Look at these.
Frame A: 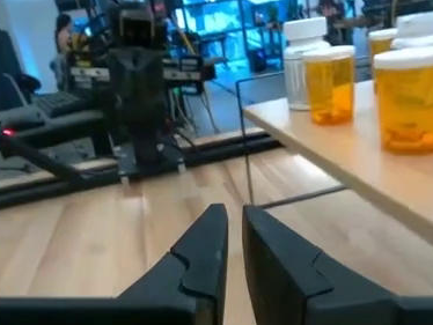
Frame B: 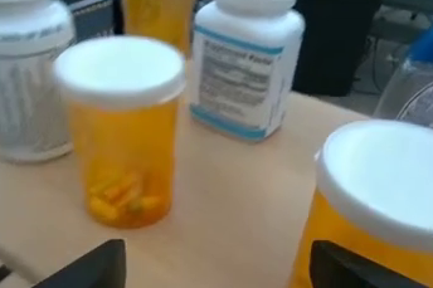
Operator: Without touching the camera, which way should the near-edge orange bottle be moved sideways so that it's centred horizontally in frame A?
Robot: left
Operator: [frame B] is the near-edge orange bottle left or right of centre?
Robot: left
